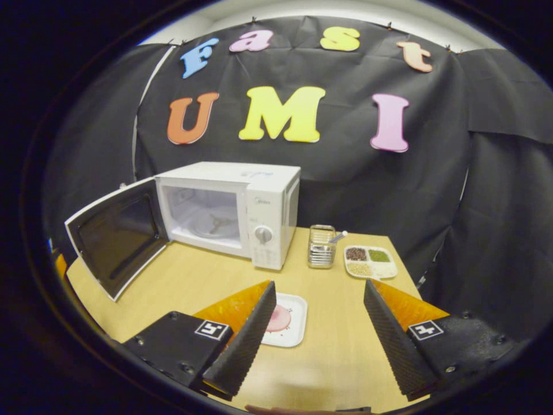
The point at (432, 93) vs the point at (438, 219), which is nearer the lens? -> the point at (432, 93)
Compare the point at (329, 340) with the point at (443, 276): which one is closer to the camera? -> the point at (329, 340)
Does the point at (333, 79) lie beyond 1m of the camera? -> no
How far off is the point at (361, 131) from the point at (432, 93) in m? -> 0.48m
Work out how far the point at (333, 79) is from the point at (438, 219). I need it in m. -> 0.93m
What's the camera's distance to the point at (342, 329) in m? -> 0.28m
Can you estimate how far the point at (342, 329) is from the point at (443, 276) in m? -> 0.83m
